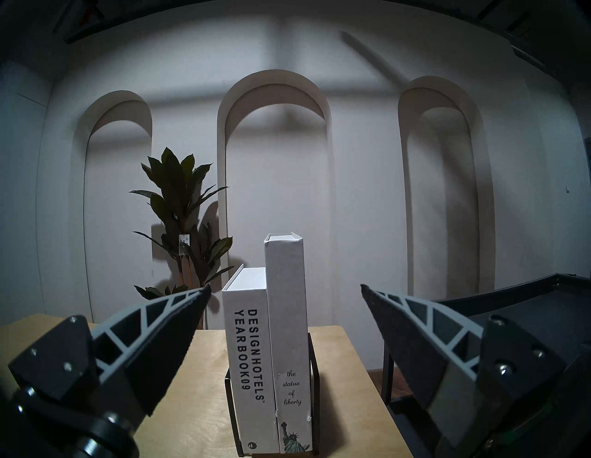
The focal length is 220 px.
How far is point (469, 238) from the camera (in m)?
1.710
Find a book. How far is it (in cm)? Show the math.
Pixel: (245, 291)
Edge pixels: (228, 361), (271, 357)
Size in the image = √((271 - 228)² + (361 - 357)²) = 43 px
Physical size ≈ 4.5 cm
Depth = focal length · physical size / size in the image = 220 · 4.5 / 43 = 23.0 cm
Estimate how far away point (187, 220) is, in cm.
148.5
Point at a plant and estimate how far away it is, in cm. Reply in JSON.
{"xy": [177, 180], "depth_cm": 121.6}
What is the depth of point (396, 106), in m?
1.521
